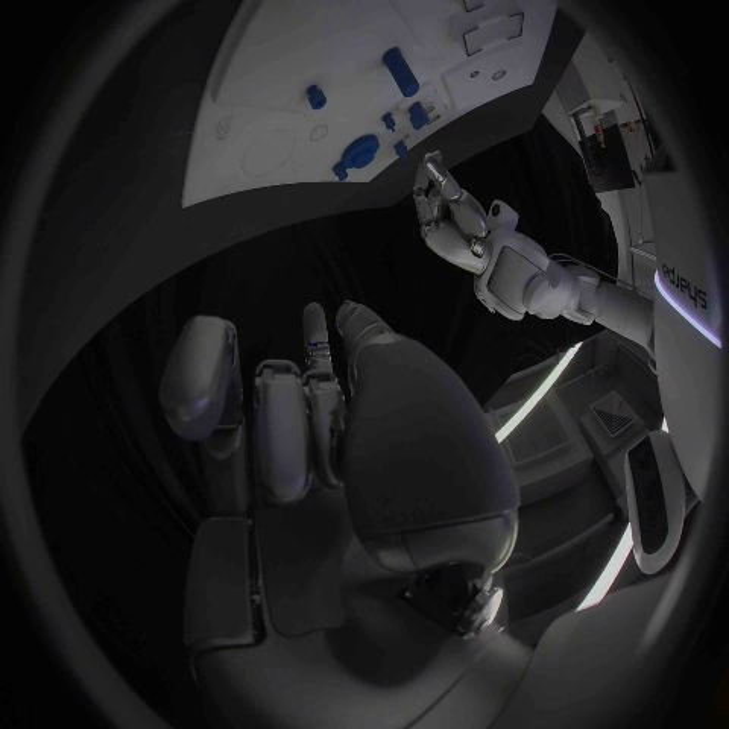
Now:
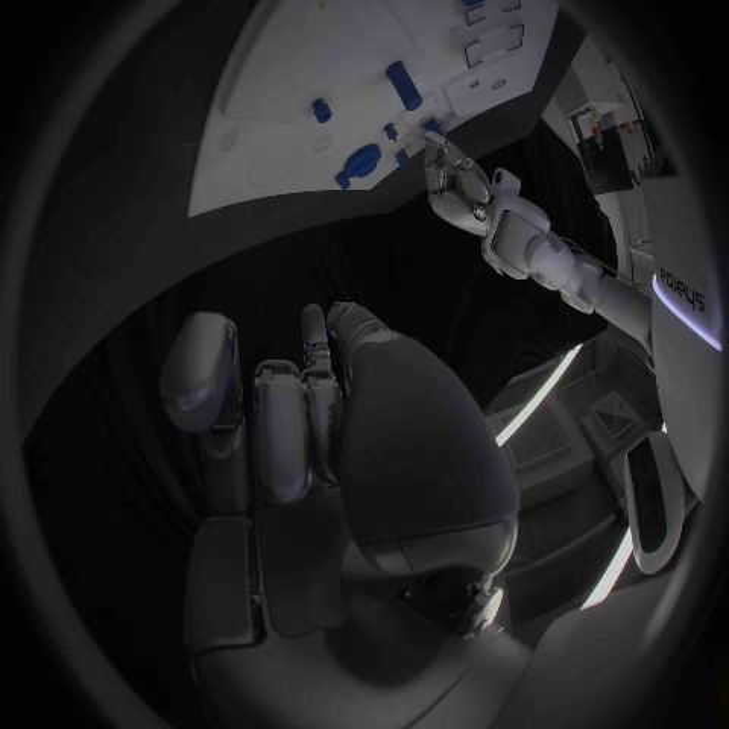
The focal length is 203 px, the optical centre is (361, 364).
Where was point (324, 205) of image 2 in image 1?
[321, 197]
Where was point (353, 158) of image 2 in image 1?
[350, 148]
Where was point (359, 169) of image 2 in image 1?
[356, 160]
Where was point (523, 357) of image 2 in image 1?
[522, 354]
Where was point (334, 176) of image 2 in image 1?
[331, 167]
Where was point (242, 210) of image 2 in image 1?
[237, 201]
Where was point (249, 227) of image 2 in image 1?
[245, 218]
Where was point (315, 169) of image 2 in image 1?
[311, 159]
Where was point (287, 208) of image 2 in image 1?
[284, 200]
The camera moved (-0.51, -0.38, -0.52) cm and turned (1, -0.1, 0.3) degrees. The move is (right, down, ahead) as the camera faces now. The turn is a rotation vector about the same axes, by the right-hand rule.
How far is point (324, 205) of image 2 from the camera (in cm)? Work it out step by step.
In image 1: (321, 197)
Lens distortion: too large to triangulate
Depth by eye ≈ 38.1 cm
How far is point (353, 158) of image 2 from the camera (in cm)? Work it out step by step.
In image 1: (350, 148)
Lens distortion: small
Without the rotation = (350, 148) rotated by (-1, 0.1, -0.3) degrees = (349, 155)
Disparity in x = 349 - 353 = -4 px, too small to triangulate
Depth by eye ≈ 24.4 cm
